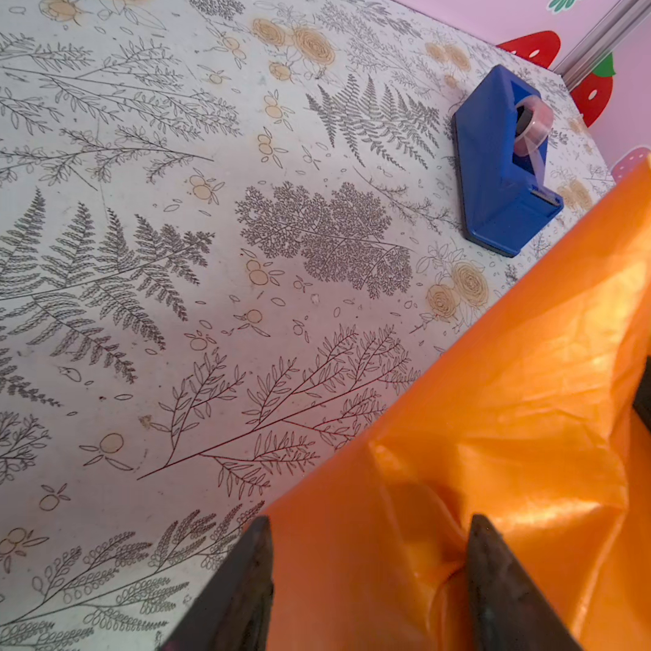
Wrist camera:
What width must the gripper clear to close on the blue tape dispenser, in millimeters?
77 millimetres.

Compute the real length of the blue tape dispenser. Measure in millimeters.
166 millimetres.

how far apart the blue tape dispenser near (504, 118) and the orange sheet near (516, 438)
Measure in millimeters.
330 millimetres.

